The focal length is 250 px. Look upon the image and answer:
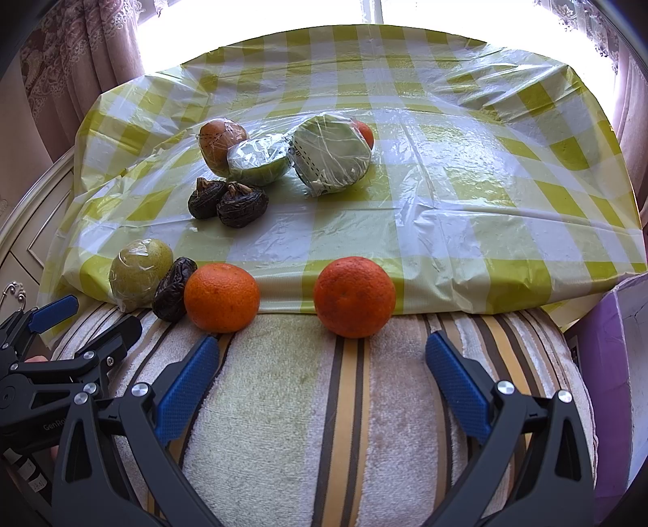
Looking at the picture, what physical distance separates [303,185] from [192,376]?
16.8 cm

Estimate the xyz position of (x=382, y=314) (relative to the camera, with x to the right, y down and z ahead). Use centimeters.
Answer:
(2.6, 2.0, 10.4)

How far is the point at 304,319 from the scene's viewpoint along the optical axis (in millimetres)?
127

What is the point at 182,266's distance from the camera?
13.4 cm

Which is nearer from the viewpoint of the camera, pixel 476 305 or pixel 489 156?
pixel 476 305

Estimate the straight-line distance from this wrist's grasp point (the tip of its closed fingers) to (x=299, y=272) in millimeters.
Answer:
41

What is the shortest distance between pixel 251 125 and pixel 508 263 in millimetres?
377

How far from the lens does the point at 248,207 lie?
167mm

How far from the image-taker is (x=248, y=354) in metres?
0.109

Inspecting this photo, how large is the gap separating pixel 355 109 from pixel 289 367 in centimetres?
36.0

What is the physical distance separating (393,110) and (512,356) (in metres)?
0.352

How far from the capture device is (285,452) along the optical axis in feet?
0.238

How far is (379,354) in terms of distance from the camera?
107 millimetres

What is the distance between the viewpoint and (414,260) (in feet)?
0.460

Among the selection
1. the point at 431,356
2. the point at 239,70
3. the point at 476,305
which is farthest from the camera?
the point at 239,70

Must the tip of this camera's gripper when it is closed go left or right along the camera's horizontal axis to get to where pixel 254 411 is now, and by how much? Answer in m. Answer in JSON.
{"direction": "left", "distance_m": 0.028}

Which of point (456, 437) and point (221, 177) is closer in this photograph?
point (456, 437)

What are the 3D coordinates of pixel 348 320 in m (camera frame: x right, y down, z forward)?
(0.011, 0.023, 0.106)

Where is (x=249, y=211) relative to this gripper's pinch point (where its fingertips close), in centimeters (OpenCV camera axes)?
(-5.3, -7.6, 3.9)

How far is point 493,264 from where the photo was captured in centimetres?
13.1

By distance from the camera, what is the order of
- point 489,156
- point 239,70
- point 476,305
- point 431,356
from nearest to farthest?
1. point 431,356
2. point 476,305
3. point 489,156
4. point 239,70

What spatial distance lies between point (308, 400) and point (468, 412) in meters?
0.061

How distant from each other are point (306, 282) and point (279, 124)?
279 mm

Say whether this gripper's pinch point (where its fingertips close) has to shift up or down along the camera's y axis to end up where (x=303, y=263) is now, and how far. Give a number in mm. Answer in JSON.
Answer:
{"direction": "up", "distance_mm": 39}

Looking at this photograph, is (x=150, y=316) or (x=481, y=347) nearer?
(x=481, y=347)

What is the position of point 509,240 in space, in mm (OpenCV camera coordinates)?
(133, -19, 141)

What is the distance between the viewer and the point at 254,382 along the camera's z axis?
0.096 metres
